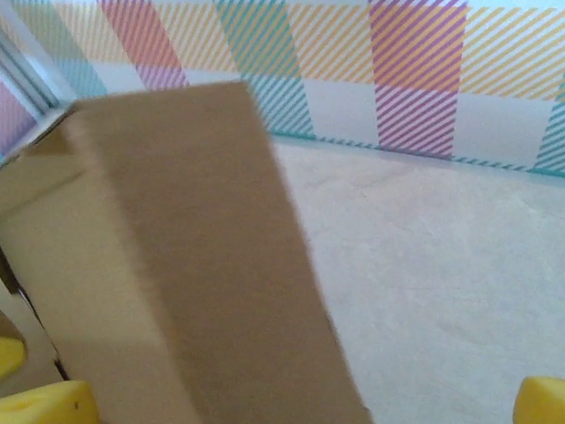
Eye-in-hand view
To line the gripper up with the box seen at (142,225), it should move 3.3 cm to the left and 3.6 cm up.
